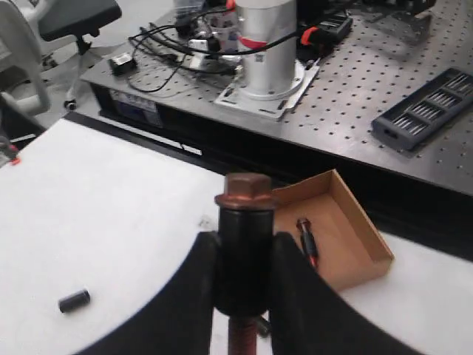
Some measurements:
Operator: The copper bolt at pixel [247, 188] — how wide is it in reality? (Unit: millimetres)
Robot: 16
Operator: Between the cardboard box and the copper bolt at pixel [247, 188], what's closest to the camera?
Robot: copper bolt
